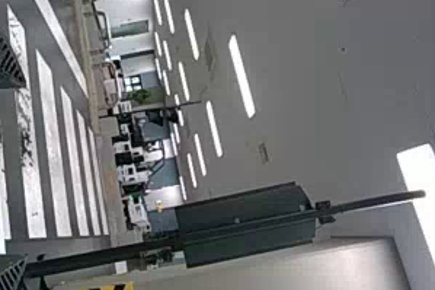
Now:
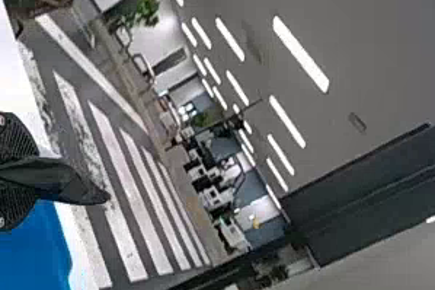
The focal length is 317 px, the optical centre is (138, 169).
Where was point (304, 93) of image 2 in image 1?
[234, 112]
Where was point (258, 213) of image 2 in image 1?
[165, 199]
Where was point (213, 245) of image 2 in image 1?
[115, 218]
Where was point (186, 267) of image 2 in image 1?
[85, 234]
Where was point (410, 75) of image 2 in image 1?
[309, 131]
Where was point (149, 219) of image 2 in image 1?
[63, 182]
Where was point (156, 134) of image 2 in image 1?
[95, 99]
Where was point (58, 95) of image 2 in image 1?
[7, 34]
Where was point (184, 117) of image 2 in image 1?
[127, 88]
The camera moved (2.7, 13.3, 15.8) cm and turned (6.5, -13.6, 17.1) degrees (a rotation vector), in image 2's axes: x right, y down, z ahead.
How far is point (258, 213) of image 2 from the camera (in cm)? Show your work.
Same point in image 1: (165, 199)
Lens distortion: small
With the camera's turn undone = (165, 199) rotated by (-6.5, 13.6, -17.1) degrees = (258, 216)
Disparity in y = 216 - 213 = 3 px, too small to triangulate
Depth by eye ≈ 1036.0 cm
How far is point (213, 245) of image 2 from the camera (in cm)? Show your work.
Same point in image 1: (115, 218)
Lens distortion: small
With the camera's turn undone = (115, 218) rotated by (-6.5, 13.6, -17.1) degrees = (212, 250)
Disparity in y = 250 - 245 = 5 px, too small to triangulate
Depth by eye ≈ 692.5 cm
